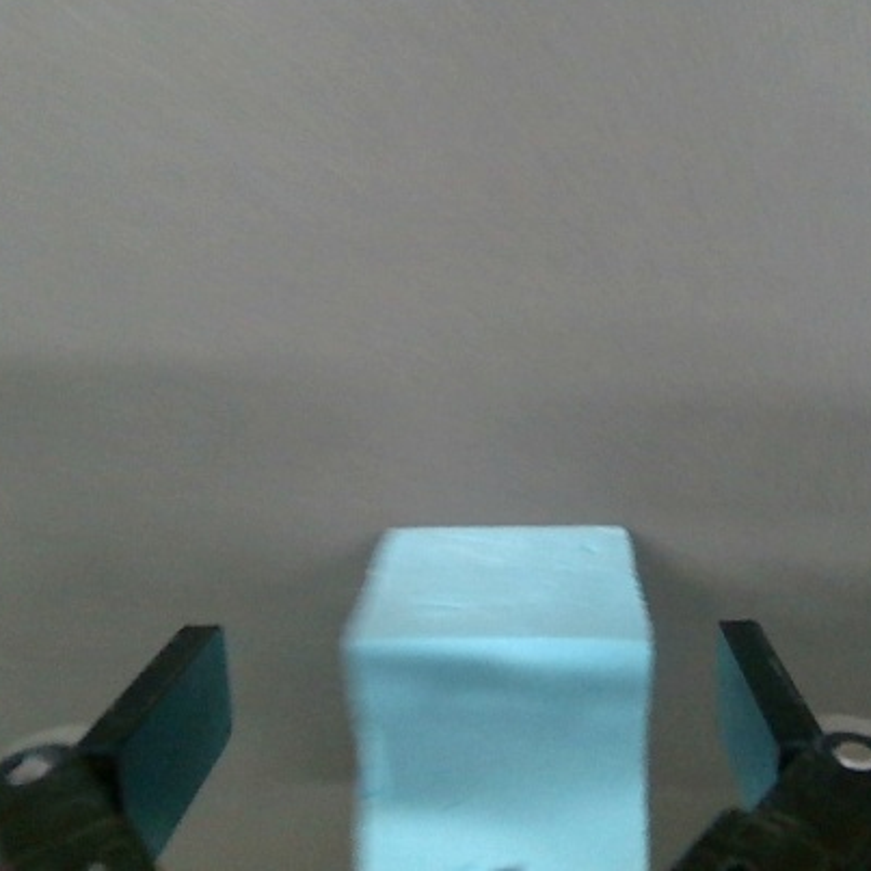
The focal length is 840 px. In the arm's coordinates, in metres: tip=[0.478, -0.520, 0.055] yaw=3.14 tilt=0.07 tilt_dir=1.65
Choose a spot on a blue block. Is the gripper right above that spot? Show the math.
Blue block: at (498, 686)
Spot straight below the gripper: (478, 648)
Offset right in the picture ≈ 0.004 m
Offset up in the picture ≈ -0.008 m
Picture right, in the arm's axes = (cos(yaw), sin(yaw)) = (cos(3.14), sin(3.14)) = (-1.000, 0.002)
Picture up, in the arm's axes = (-sin(yaw), cos(yaw)) = (-0.002, -1.000)
Move = offset right × picture right + offset up × picture up = 0.004 × (-1.000, 0.002) + (-0.008) × (-0.002, -1.000) = (-0.004, 0.008) m
New position = tip + move = (0.478, -0.520) + (-0.004, 0.008) = (0.474, -0.512) m
Distance to move = √((-0.004)² + 0.008²) = 0.009 m
Lined up (within 0.02 m)? 0.009 < 0.02, so yes
